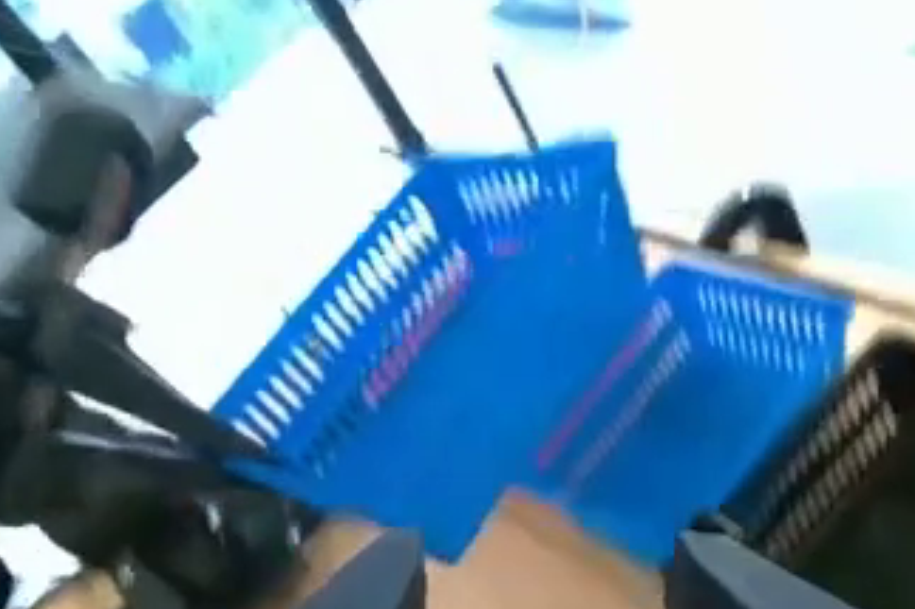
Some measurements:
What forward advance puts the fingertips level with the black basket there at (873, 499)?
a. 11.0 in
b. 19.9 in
a
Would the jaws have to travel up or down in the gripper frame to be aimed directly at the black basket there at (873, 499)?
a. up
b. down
b
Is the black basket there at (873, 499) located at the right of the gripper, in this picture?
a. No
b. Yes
b
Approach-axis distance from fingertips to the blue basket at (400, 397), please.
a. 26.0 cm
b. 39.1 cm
a
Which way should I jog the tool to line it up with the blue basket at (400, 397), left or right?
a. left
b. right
a
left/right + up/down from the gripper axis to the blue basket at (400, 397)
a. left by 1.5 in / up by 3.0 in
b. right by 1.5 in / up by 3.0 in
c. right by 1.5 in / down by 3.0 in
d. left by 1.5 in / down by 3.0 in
d
